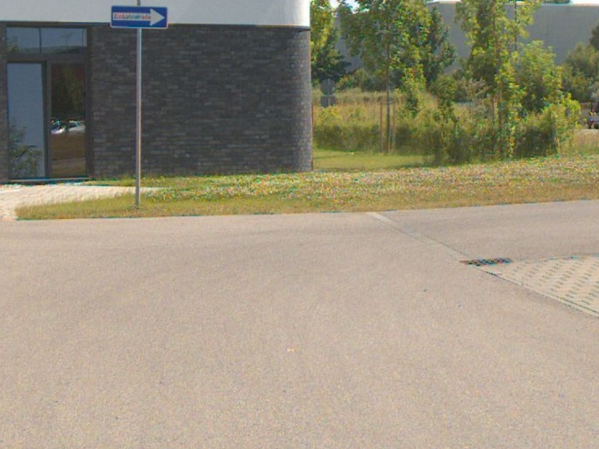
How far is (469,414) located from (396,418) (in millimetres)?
389

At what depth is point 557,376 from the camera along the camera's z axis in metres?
8.23

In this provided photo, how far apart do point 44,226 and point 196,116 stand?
10.1m

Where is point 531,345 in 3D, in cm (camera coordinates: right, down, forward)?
(151, 75, 929)

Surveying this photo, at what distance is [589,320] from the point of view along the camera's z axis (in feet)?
34.4

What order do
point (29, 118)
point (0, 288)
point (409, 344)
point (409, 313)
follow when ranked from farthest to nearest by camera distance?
point (29, 118)
point (0, 288)
point (409, 313)
point (409, 344)

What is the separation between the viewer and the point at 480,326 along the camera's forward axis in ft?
33.2

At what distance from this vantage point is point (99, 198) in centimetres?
2205

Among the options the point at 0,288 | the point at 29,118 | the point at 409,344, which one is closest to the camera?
the point at 409,344

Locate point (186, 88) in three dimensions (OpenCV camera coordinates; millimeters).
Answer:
(-2217, -2553, 27459)

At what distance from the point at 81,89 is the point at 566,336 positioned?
60.8ft

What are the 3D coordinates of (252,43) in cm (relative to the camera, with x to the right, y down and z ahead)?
(-94, -346, 2809)

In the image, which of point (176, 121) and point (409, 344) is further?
point (176, 121)

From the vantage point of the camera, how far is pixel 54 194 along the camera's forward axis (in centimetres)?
2353

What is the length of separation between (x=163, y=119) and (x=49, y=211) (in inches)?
321

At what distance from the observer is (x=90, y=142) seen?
26772 mm

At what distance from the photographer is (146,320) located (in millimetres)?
10231

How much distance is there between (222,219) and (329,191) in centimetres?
368

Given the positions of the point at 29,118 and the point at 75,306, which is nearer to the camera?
the point at 75,306

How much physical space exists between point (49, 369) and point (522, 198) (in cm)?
1322

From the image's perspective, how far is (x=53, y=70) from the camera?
26.4m

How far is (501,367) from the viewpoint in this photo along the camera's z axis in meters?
8.49

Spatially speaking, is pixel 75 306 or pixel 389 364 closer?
pixel 389 364
